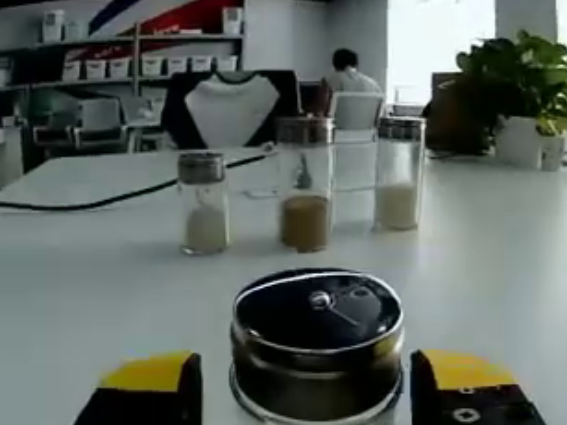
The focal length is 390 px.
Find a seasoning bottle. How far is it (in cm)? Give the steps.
Location: (200, 169)
Endpoints: (181, 204), (227, 201)
Apparent size = √((227 − 181)² + (204 − 201)²) = 46 px
Actual size ≈ 4.2 cm
Depth = focal length × actual size ÷ apparent size = 390 × 4.2 ÷ 46 = 35.6 cm
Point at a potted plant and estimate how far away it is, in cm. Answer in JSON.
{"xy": [512, 95], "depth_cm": 87.1}
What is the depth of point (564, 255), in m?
0.333
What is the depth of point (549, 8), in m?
2.168
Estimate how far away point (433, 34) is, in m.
3.543
